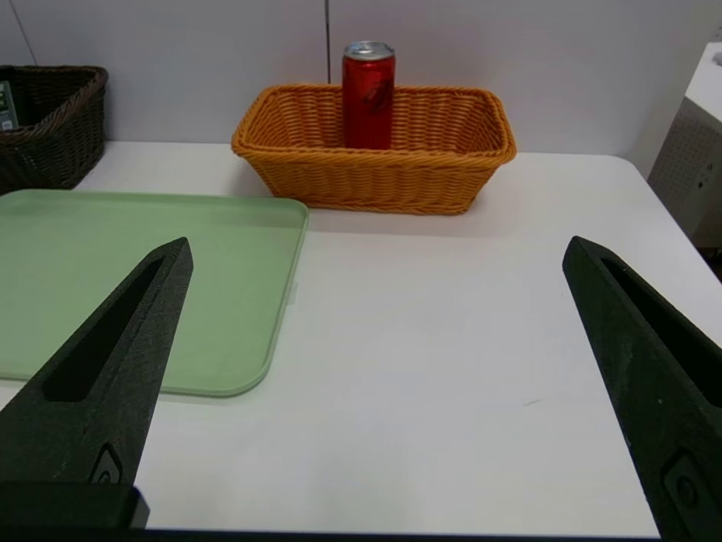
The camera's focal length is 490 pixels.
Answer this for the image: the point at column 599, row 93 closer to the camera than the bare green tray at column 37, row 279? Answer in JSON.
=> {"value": false}
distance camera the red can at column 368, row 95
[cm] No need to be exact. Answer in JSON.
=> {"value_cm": 51}
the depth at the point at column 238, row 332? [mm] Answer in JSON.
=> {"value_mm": 417}
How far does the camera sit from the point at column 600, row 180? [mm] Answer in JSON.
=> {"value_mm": 631}
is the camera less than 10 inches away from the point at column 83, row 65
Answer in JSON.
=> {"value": false}
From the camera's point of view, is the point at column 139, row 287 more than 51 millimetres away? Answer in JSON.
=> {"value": true}
